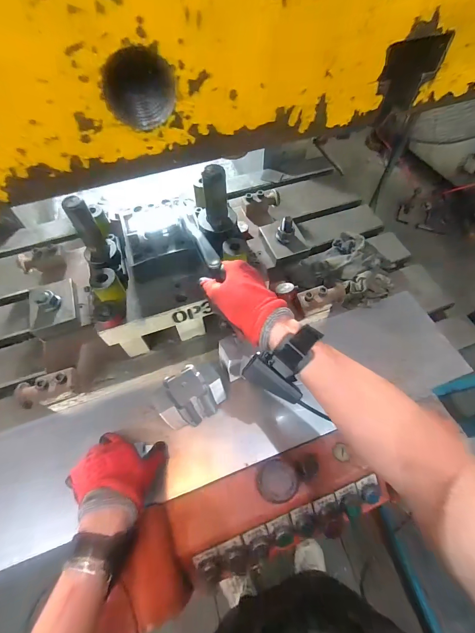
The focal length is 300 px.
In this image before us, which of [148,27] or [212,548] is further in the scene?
[212,548]

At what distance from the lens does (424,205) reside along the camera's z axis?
6.472 feet

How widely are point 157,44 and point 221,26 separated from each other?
0.091 ft

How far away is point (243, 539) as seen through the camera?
0.457 metres

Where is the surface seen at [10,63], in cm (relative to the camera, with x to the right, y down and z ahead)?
(-8.5, -9.5, 11.1)

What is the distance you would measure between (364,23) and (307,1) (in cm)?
3.4

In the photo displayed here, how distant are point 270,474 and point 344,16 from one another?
50.1 centimetres

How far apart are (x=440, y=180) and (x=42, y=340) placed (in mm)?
2597

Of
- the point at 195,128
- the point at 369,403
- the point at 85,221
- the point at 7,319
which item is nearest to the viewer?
the point at 195,128

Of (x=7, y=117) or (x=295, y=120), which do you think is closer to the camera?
(x=7, y=117)

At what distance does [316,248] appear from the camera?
28.30 inches

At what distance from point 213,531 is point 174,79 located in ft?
1.744

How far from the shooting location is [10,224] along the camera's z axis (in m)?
0.765

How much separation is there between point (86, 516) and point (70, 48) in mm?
441

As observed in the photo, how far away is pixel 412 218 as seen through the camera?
6.573ft

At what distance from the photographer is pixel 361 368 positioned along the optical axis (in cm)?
29.7

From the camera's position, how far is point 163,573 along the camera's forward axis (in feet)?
1.374

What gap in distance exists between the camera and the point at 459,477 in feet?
0.787

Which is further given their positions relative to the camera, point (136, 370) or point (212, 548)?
point (136, 370)

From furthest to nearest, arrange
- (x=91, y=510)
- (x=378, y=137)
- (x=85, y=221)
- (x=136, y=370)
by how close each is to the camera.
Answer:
(x=378, y=137), (x=136, y=370), (x=85, y=221), (x=91, y=510)

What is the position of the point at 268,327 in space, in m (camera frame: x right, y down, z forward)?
(0.033, 0.011, 0.316)

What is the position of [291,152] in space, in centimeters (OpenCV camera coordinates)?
(16.2, -49.2, 89.5)

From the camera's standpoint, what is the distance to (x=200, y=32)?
0.405 feet
